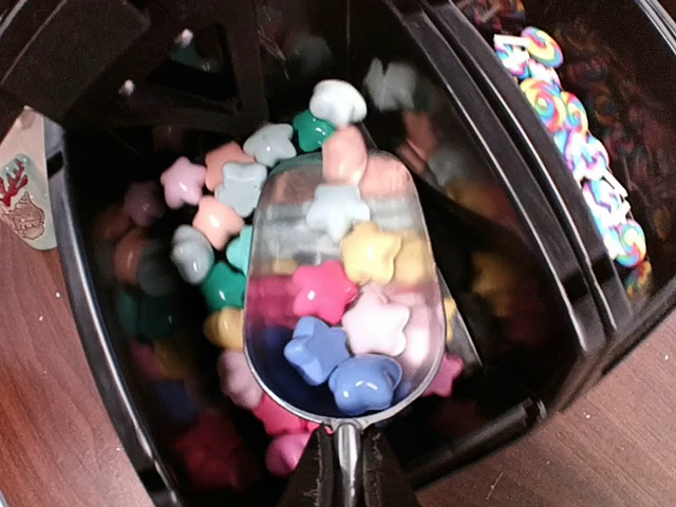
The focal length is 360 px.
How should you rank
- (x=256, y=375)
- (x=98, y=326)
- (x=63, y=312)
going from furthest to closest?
(x=63, y=312), (x=256, y=375), (x=98, y=326)

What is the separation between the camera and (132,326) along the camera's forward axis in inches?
3.18

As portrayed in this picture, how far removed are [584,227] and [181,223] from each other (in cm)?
14.3

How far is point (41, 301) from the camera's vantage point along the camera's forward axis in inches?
7.62

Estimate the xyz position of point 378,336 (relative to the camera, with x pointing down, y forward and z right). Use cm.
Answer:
(2.5, 10.4, 1.0)

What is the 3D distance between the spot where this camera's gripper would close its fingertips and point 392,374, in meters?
0.024

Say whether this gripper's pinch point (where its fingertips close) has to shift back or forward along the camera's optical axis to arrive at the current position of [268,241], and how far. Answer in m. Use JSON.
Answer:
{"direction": "forward", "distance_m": 0.028}

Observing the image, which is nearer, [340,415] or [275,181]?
[340,415]

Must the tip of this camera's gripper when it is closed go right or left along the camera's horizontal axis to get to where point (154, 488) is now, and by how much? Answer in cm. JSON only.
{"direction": "left", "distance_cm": 4.5}

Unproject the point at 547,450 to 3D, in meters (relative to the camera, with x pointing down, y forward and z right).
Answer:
(0.120, 0.168, 0.123)

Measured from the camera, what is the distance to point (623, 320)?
0.226 ft

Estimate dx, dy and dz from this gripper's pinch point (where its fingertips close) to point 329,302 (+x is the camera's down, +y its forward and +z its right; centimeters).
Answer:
(-3.8, 2.1, -0.6)

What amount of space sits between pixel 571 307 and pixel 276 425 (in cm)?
10.4

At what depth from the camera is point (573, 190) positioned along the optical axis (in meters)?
0.073

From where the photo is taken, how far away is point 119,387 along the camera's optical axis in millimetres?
66

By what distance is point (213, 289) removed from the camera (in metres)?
0.131

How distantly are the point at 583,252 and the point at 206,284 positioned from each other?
0.413ft

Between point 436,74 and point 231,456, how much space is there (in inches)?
5.06

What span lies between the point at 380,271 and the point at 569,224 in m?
0.059

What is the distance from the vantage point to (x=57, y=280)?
0.669 feet

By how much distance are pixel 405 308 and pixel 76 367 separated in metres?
0.206

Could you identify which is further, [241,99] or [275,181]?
[275,181]

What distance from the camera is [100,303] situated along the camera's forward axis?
7.0cm

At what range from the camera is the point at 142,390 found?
0.072 meters

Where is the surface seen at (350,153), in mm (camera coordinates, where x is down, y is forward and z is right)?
(-34, 123, 2)

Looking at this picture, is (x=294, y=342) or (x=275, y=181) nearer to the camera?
(x=294, y=342)

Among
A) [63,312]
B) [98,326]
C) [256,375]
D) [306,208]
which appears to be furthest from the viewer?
[63,312]
